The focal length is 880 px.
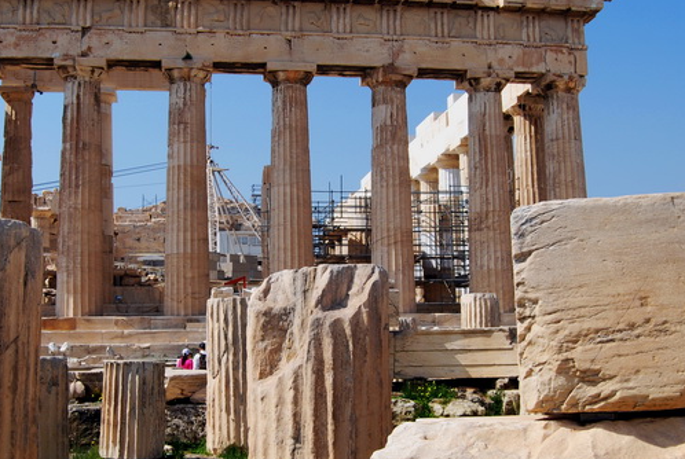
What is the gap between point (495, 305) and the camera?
16735 millimetres

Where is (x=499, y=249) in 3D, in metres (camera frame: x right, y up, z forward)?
(4.06, -0.52, 22.92)

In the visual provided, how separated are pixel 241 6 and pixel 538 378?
2005 cm

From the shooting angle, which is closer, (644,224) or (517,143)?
(644,224)

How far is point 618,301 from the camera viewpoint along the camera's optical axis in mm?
3707

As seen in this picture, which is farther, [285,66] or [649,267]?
[285,66]

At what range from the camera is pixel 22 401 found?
562 cm

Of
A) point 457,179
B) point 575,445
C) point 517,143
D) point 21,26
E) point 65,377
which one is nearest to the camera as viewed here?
point 575,445

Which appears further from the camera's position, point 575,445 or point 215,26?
point 215,26

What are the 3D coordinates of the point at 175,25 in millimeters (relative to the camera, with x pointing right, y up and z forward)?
(-4208, 5131, 22163)

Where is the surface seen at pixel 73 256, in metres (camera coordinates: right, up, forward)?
(-6.55, -0.65, 21.13)

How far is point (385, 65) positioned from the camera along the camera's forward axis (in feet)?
74.6

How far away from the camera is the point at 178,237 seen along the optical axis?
2162cm

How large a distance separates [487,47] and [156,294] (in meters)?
11.2

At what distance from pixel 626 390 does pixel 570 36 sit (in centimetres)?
2174

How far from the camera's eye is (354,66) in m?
22.7

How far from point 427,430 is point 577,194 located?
20195mm

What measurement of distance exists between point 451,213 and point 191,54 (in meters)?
11.1

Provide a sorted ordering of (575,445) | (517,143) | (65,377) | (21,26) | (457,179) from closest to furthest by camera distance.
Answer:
(575,445)
(65,377)
(21,26)
(517,143)
(457,179)

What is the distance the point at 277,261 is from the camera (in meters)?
22.0

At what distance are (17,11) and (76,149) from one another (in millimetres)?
3772

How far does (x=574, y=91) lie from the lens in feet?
78.6

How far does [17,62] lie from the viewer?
21644 mm
